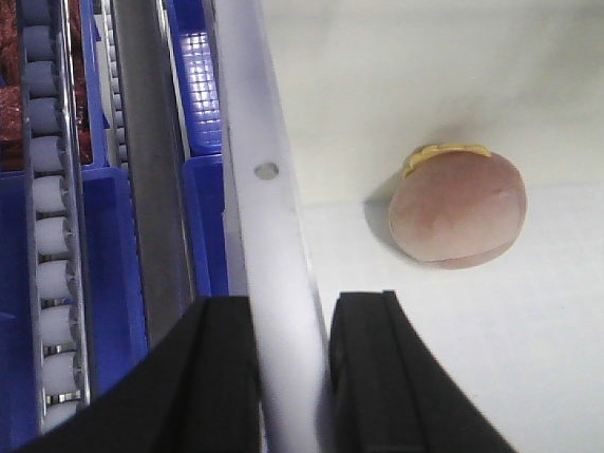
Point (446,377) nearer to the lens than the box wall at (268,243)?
Yes
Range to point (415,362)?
89 millimeters or so.
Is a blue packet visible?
No
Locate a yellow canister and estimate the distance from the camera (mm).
The camera can't see the yellow canister from here.
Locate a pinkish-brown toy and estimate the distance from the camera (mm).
(455,206), 318 millimeters
